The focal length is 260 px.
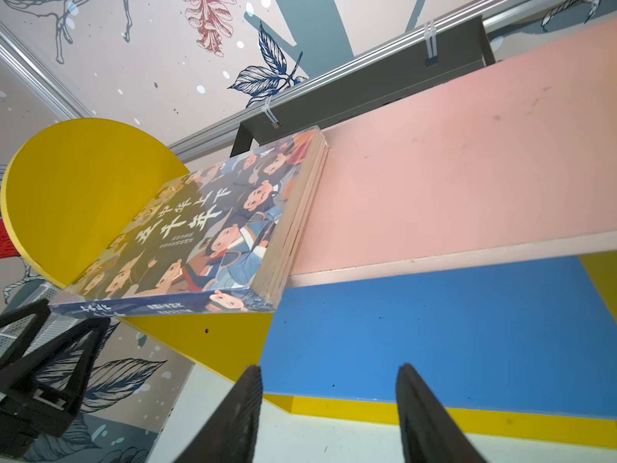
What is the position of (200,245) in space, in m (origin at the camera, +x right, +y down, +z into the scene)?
(-0.076, 0.009, 0.192)

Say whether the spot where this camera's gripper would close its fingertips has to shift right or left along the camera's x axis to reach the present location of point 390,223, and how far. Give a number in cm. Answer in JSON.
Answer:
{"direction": "right", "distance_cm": 4.5}

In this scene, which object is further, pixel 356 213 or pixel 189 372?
pixel 189 372

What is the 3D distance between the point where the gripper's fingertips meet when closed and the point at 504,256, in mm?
98

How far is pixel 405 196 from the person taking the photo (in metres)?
0.168

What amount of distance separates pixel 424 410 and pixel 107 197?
36.0 centimetres

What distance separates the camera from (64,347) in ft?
0.790

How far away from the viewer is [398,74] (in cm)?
37.2

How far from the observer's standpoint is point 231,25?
448 millimetres

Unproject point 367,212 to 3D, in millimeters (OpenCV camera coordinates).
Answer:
(41, -12, 176)

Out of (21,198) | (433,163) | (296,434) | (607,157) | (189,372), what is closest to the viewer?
(607,157)

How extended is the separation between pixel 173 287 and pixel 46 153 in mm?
217

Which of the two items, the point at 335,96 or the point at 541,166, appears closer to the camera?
the point at 541,166

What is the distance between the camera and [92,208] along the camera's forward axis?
29.6cm

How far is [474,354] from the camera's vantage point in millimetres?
313

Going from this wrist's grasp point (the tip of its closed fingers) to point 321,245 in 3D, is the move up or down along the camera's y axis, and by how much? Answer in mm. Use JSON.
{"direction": "up", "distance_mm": 40}

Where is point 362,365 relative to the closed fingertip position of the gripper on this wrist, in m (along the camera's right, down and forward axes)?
(0.073, 0.132, 0.280)

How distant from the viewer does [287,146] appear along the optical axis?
0.240 metres

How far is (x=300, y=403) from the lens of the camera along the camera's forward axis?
519 millimetres

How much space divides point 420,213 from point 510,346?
0.886 feet

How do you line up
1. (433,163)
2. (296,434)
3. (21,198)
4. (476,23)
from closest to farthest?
(433,163)
(21,198)
(476,23)
(296,434)

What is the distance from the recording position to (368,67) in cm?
37.5

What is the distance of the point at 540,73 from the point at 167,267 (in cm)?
31.2

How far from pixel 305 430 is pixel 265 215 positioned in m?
0.481

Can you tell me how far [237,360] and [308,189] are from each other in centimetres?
33.4

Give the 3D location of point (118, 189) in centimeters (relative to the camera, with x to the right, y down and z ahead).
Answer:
(-21.9, -4.6, 32.1)

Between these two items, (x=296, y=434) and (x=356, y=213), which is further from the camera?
(x=296, y=434)
